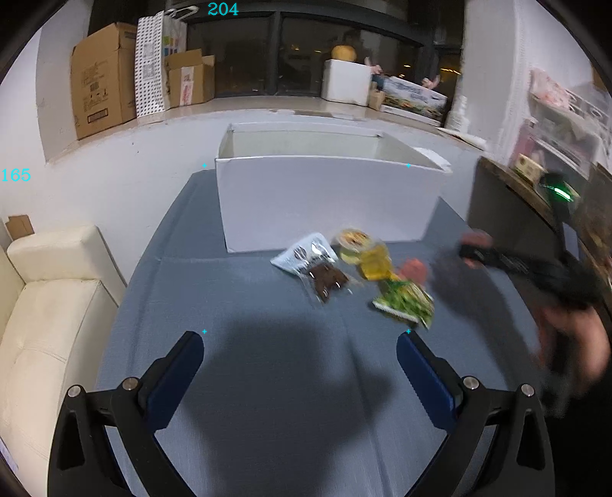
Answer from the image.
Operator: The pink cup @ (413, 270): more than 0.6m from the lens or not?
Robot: No.
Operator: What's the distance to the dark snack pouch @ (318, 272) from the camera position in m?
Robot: 0.252m.
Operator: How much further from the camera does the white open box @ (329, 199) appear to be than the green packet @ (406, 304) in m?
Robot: 0.040m.
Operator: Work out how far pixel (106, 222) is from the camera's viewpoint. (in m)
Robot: 0.521m.
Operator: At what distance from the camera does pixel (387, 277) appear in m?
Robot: 0.257m.
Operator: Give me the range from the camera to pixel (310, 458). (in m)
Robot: 0.130m.
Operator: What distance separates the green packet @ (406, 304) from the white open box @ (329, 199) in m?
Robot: 0.136m.
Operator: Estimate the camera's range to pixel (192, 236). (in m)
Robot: 0.295m.
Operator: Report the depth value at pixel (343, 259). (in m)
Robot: 0.283m.
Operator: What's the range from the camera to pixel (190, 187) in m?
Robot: 0.401m.
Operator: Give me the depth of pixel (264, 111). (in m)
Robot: 0.430m.
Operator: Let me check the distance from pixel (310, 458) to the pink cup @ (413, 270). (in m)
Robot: 0.212m.
